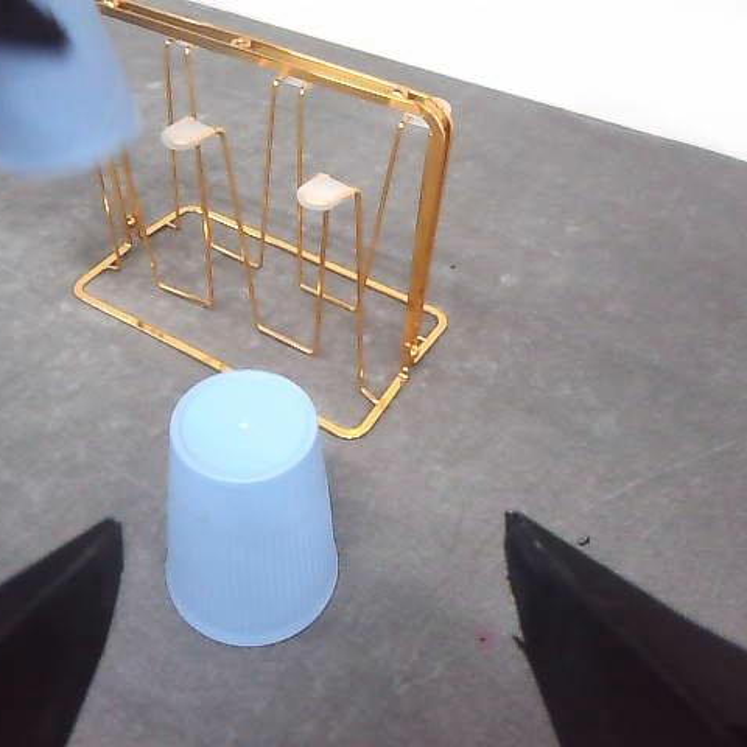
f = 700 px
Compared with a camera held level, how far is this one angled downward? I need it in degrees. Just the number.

46

